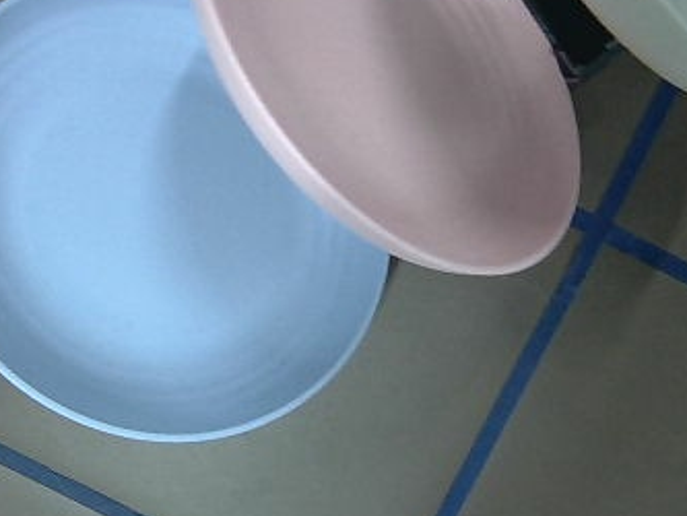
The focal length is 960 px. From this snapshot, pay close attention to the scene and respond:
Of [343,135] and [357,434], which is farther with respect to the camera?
[357,434]

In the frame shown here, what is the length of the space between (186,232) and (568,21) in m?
0.194

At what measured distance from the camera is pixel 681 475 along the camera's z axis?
1.586 ft

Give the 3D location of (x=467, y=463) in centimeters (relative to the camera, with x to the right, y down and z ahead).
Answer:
(6.2, 10.3, 48.4)

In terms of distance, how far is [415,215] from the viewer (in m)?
0.359

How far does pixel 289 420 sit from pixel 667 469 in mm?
191

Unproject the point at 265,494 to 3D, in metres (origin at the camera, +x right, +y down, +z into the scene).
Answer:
(-0.040, 0.120, 0.489)

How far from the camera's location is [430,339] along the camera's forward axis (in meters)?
0.476

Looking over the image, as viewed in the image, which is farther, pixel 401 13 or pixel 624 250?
pixel 624 250

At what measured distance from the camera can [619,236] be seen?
1.533ft

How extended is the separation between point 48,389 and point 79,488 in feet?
0.462

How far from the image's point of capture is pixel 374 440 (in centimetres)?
48.4

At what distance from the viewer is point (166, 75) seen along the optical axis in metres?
0.429

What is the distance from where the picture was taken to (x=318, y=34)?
37.3 centimetres

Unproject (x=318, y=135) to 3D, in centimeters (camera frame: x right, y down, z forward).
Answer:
(-0.9, -4.5, 34.8)

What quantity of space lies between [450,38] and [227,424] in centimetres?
19.4

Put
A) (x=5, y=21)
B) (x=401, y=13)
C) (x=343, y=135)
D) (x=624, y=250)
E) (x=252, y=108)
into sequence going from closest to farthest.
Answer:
(x=252, y=108) < (x=343, y=135) < (x=5, y=21) < (x=401, y=13) < (x=624, y=250)

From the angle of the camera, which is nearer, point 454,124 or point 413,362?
point 454,124

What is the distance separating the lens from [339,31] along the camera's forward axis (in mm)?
382

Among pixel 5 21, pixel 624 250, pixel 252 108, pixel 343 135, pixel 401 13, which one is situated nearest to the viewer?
pixel 252 108

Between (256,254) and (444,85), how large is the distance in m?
0.113

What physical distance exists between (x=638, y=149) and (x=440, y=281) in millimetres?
115

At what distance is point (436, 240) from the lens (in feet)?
1.131
